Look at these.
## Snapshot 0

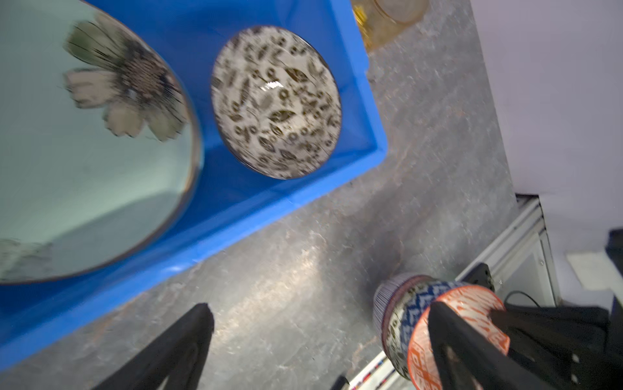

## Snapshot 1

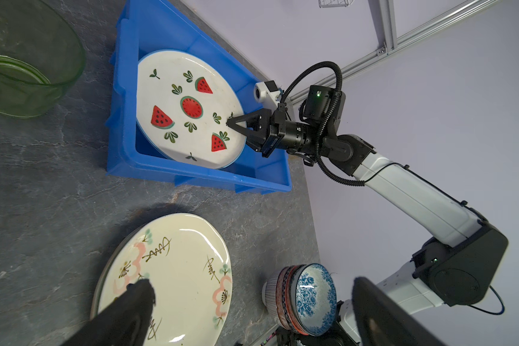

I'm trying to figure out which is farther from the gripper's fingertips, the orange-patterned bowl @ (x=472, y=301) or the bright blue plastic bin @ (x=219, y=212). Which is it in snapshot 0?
The orange-patterned bowl.
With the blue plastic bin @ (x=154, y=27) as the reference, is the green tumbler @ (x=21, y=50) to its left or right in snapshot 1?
Left.
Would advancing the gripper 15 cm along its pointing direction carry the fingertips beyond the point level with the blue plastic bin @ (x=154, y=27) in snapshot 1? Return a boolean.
False
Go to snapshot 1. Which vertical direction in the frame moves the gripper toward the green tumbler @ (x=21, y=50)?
Up.
